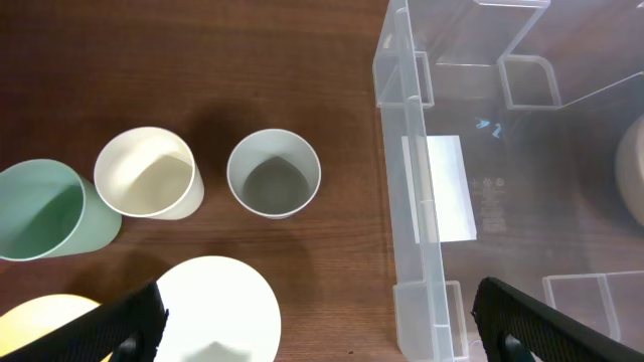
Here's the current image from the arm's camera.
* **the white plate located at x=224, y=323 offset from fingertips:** 3.7in to the left; 7.3in down; 5.8in forward
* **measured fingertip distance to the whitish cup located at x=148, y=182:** 11.4in
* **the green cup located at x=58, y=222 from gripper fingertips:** 13.1in
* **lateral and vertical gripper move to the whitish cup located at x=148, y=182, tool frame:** 6.9in to the left; 2.8in down
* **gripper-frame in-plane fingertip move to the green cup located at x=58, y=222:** 10.0in to the left; 3.9in down
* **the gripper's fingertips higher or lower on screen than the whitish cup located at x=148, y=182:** lower
